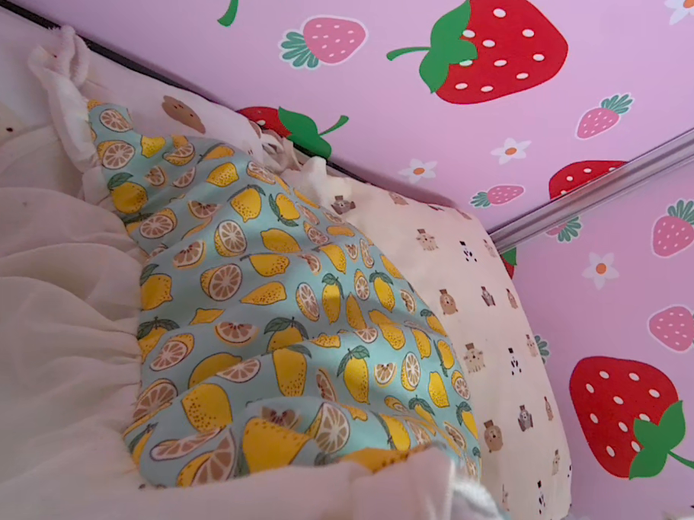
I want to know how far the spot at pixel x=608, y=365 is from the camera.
77.7 centimeters.

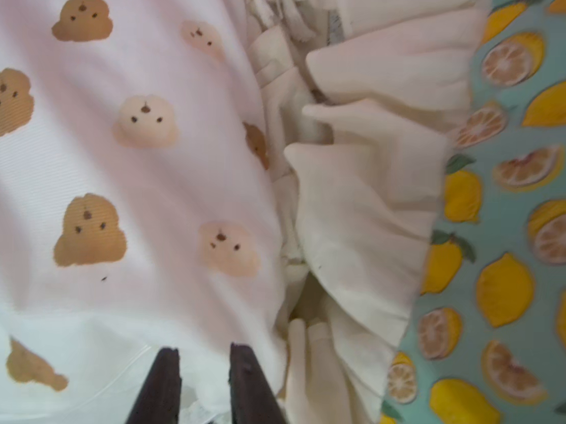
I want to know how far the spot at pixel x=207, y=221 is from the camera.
18.2 centimeters.

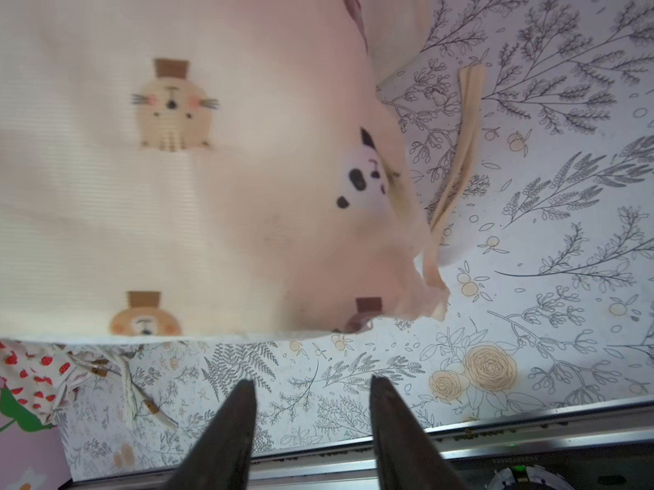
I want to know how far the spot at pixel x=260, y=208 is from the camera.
11.1 centimeters.

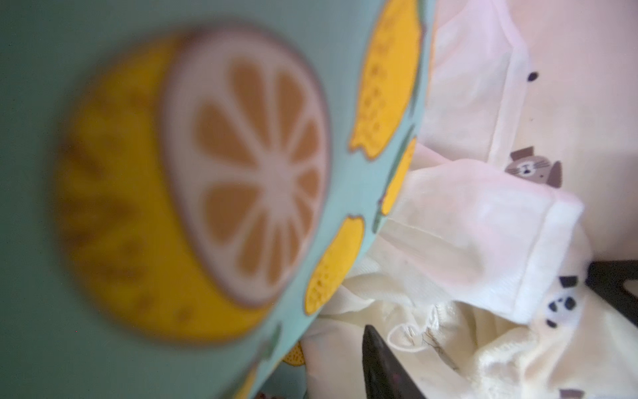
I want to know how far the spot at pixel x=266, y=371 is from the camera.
6.4 centimeters.

